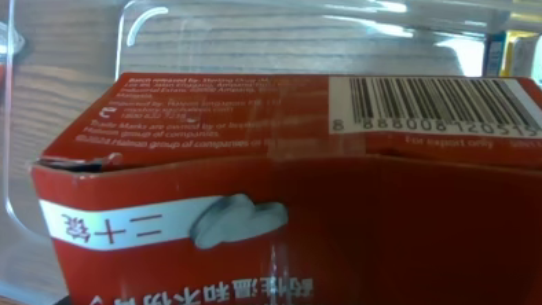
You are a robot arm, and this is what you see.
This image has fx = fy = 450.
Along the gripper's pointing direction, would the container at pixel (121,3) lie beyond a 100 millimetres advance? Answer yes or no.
yes

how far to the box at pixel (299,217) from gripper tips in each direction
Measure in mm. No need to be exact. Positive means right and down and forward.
(-2, -36, -26)

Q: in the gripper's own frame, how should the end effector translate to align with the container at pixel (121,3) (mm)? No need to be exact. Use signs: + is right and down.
(-114, -22)

